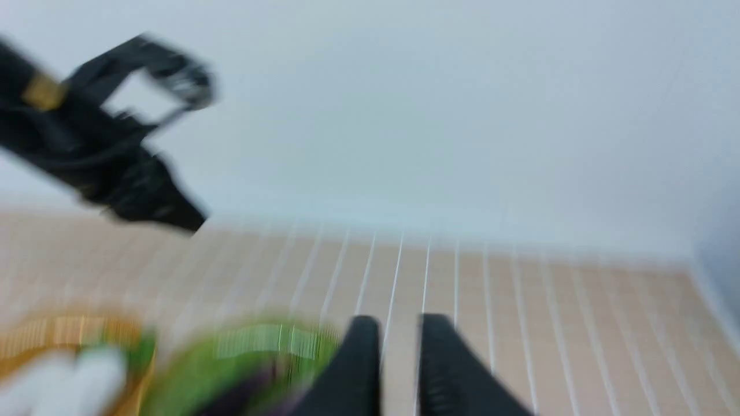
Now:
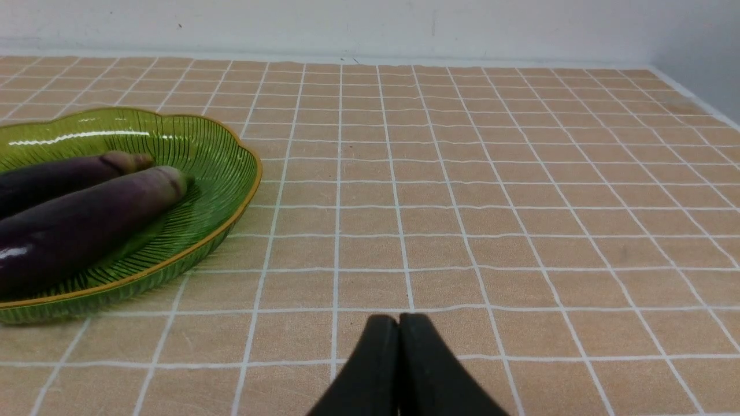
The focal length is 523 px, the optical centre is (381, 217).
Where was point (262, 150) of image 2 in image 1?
hidden
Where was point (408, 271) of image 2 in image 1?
out of view
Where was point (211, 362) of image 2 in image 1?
out of view
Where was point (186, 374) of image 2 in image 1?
out of view
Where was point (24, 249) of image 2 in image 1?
out of view
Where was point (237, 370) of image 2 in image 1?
out of view
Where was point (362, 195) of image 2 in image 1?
out of view
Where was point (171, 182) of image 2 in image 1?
out of view
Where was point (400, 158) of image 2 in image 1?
hidden
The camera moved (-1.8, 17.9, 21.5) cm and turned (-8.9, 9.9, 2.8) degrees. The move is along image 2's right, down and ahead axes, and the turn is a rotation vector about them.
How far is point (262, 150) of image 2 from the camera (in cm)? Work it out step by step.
Same point in image 1: hidden, so can't triangulate
Depth by eye ≈ 49.8 cm
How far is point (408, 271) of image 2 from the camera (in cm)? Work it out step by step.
Same point in image 1: out of view, so can't triangulate
Depth by eye ≈ 35.8 cm
